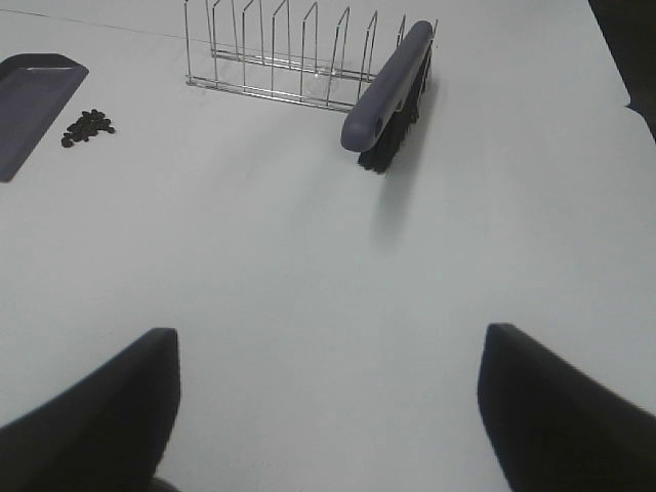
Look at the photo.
What is the remaining forward travel for the fingers to reach the brush handle at (x=383, y=97)? Tell me briefly.
The brush handle at (x=383, y=97): 341 mm.
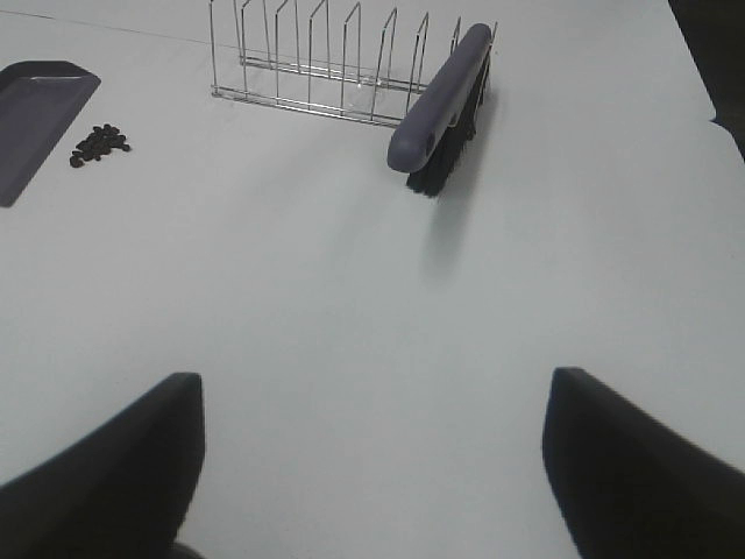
What is the remaining forward travel for the fingers to reach the brush handle at (x=438, y=107)? Tell me briefly.
The brush handle at (x=438, y=107): 349 mm.
